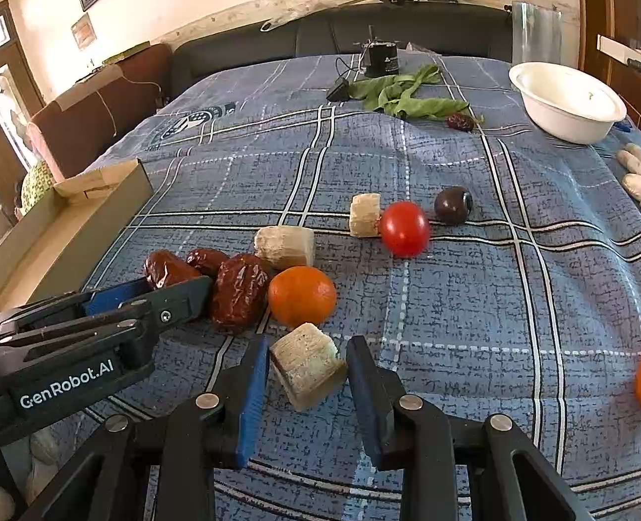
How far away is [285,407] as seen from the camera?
12.3 centimetres

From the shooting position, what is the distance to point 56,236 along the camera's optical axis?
0.256 meters

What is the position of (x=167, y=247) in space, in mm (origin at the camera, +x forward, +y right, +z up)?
(209, -114, 10)

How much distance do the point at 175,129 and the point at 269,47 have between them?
3.451 ft

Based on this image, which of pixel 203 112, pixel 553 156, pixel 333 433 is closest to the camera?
pixel 333 433

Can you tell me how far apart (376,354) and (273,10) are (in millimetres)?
1685

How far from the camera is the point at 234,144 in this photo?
0.977 feet

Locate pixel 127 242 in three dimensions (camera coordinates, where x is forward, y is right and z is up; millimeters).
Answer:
(225, -165, 16)

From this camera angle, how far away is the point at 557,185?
171 millimetres

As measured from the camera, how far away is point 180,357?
5.75 inches

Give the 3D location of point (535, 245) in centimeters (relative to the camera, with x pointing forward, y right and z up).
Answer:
(15.5, 13.3, 1.0)

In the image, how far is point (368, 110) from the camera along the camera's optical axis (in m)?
0.312

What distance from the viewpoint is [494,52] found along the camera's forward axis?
84.9 cm

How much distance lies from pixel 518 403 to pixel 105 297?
212 millimetres

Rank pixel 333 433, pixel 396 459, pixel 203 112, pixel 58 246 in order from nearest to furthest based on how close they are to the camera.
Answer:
pixel 396 459 < pixel 333 433 < pixel 58 246 < pixel 203 112

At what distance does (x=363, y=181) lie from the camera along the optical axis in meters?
0.220

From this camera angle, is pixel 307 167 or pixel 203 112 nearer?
pixel 307 167

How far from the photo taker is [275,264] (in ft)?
0.537

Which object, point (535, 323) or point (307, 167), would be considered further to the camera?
point (307, 167)

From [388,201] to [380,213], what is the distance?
0.040m

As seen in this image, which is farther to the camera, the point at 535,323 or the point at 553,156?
the point at 553,156

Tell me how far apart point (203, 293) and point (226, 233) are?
0.076m

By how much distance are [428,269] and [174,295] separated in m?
0.129
